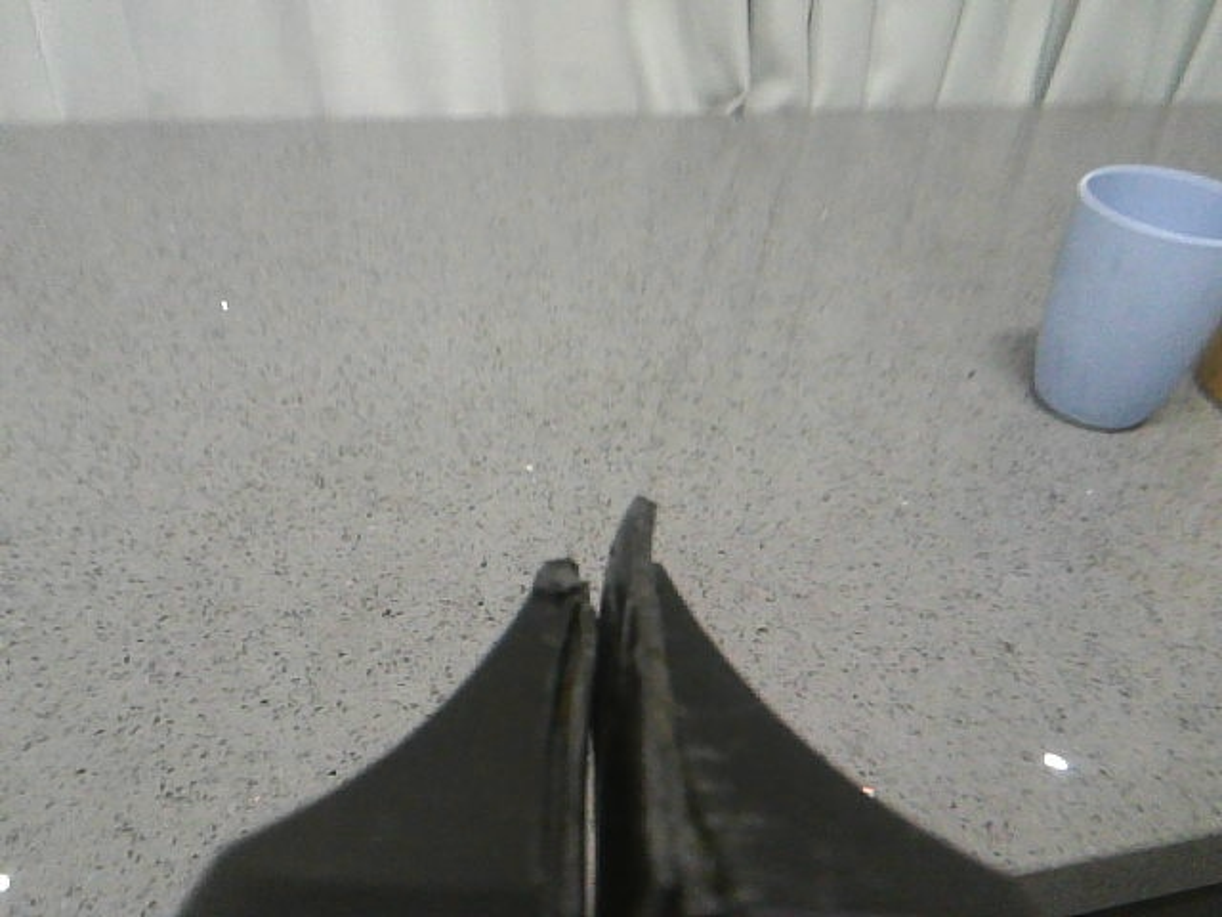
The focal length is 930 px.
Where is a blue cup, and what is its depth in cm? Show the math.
Location: (1135, 300)
Edges: (1105, 428), (1168, 168)
Size in pixels = √((1168 - 1105)² + (428 - 168)²) = 268 px
True size ≈ 12.3 cm
Depth = focal length × true size / size in pixels = 930 × 12.3 / 268 = 42.7 cm
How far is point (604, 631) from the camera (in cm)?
11.8
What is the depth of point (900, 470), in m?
0.42
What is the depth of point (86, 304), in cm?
50.9
